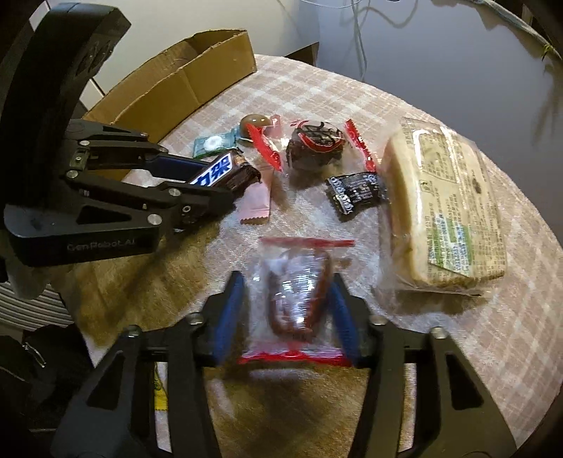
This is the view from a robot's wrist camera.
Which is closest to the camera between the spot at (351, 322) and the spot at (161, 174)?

The spot at (351, 322).

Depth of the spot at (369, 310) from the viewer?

0.085 m.

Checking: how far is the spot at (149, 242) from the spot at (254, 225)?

0.075 m.

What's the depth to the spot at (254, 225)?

0.148 m.

